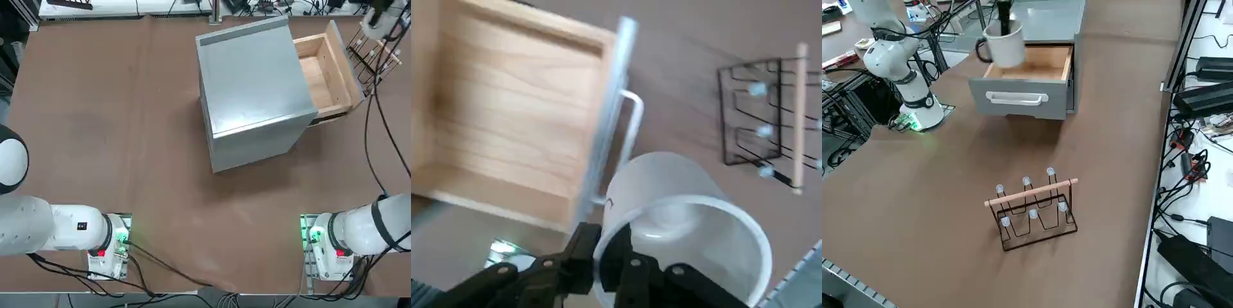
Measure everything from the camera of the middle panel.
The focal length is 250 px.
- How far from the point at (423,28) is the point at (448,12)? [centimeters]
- 4.3 cm
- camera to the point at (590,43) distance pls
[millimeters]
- 361 mm
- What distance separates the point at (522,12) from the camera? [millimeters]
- 291 mm
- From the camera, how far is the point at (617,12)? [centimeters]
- 52.1 cm
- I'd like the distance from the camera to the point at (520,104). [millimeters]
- 415 mm
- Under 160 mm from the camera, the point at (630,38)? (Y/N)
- N
